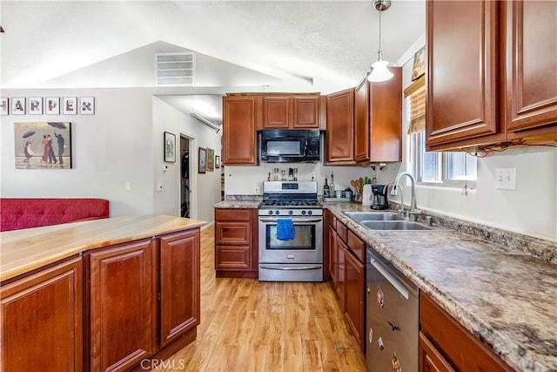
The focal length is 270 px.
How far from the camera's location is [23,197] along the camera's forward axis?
4.11 m

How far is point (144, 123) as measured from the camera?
13.1 feet

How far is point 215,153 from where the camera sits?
7227 millimetres

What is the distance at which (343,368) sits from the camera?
1761mm

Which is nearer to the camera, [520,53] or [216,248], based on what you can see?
[520,53]

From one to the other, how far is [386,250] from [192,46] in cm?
389

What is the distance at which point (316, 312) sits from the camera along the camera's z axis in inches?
97.7

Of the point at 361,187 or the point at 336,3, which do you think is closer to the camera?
the point at 336,3

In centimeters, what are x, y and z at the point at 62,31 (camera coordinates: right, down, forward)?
(-266, -189, 333)

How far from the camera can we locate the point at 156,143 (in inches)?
161

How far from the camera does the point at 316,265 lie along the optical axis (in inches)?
124

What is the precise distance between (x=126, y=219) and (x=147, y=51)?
3.02 m

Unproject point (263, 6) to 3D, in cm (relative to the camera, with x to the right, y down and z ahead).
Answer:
(-13, -158, 238)

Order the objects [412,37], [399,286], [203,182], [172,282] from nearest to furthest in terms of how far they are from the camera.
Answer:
[399,286] < [172,282] < [412,37] < [203,182]

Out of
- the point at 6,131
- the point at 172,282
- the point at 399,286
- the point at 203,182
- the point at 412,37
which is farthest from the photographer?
the point at 203,182

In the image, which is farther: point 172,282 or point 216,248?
point 216,248

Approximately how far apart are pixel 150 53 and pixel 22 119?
85.7 inches

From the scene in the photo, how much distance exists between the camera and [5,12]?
9.67 ft

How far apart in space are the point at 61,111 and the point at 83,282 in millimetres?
3892

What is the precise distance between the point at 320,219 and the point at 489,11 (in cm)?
242

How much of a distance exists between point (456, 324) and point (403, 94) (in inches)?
92.5

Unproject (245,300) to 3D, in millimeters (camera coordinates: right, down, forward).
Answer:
(-329, 1150, 2736)

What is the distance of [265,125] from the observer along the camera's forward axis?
3508mm
